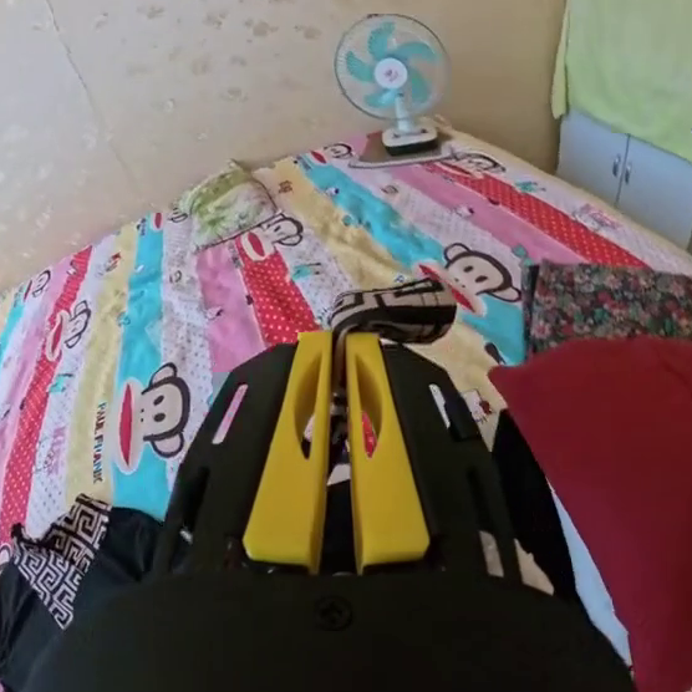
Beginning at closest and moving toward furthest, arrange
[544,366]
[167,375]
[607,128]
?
[544,366]
[167,375]
[607,128]

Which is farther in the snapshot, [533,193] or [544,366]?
[533,193]

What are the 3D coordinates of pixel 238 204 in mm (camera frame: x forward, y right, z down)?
(1227, -407, -537)

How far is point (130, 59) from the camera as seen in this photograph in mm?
1016

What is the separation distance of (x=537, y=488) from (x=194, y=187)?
166.5 centimetres

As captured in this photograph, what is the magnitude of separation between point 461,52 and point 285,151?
3.619 ft

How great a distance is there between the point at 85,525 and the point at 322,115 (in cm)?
184.8

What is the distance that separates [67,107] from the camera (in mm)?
1024

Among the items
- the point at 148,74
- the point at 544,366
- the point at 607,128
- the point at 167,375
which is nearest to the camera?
the point at 544,366

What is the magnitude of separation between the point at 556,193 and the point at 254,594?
1.330 meters

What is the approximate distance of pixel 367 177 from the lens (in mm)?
1311

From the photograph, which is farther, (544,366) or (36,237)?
(36,237)

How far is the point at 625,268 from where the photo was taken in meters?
0.688

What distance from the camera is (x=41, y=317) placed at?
44.36 inches

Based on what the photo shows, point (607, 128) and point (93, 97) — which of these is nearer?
point (93, 97)

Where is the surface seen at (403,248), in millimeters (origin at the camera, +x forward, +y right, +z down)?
(964, 166, -276)

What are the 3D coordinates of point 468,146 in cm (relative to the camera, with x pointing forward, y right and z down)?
(136.2, 55.5, -88.6)

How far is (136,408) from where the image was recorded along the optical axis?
733 mm

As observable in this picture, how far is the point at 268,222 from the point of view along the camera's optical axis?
1.208 metres

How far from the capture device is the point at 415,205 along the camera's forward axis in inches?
43.55

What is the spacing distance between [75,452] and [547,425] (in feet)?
3.153

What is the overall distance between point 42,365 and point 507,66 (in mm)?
2669

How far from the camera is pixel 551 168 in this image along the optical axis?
2.111 m
